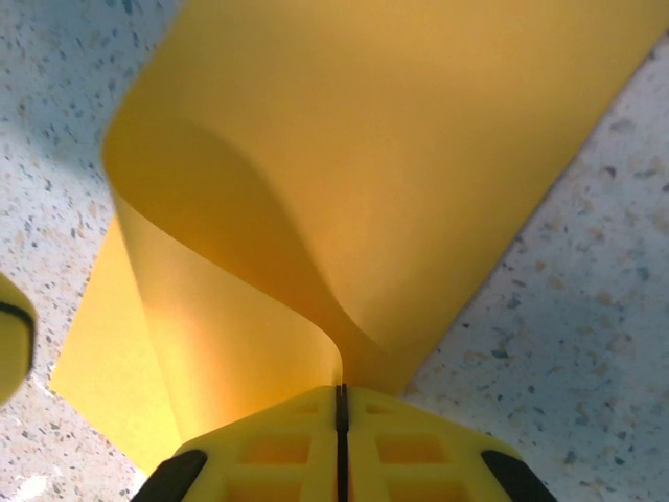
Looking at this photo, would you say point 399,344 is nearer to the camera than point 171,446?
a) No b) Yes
b
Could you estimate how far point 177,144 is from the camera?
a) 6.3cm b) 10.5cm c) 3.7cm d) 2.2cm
b
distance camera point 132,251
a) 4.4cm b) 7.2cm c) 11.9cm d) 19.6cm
c
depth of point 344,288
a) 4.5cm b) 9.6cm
b
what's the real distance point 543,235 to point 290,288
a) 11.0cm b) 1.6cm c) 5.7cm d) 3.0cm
c
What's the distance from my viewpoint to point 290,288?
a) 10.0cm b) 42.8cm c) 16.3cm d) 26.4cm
a
